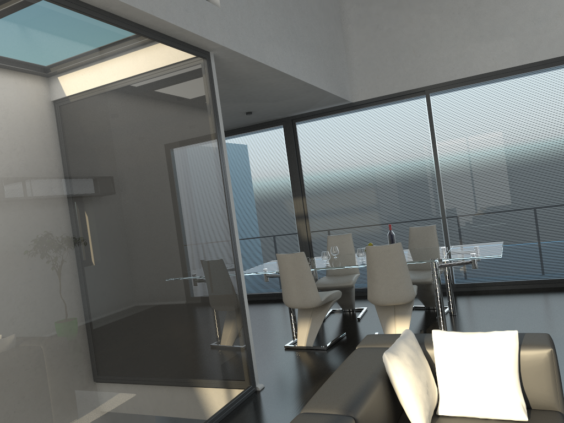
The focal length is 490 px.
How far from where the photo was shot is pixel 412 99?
6456 mm

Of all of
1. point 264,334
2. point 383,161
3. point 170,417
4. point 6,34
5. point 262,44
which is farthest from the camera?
point 383,161

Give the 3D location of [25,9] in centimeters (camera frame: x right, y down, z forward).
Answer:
(-124, -98, 237)

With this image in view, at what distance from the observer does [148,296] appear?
2906 millimetres

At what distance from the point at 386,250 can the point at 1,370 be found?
312 cm

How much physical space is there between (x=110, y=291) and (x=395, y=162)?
479 cm

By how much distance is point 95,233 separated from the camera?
8.53 feet

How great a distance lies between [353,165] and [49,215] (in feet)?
16.5

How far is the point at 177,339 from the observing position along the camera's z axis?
310cm

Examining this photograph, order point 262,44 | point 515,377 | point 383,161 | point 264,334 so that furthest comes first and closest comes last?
point 383,161
point 264,334
point 262,44
point 515,377

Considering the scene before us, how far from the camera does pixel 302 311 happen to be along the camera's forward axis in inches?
199

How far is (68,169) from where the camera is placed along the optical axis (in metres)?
2.49

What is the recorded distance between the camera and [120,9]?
9.41 ft

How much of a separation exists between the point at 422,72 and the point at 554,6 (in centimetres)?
161

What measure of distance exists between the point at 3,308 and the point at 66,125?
3.14ft

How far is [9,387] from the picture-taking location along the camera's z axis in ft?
6.83

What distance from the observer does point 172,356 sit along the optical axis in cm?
304

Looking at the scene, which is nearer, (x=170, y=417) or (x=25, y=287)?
(x=25, y=287)

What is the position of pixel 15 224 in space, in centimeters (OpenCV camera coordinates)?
(-120, 6, 219)

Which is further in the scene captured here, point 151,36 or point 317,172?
point 317,172

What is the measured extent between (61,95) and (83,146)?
0.28 metres

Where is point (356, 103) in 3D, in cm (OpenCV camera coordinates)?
(102, -150, 675)

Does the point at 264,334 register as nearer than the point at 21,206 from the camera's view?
No
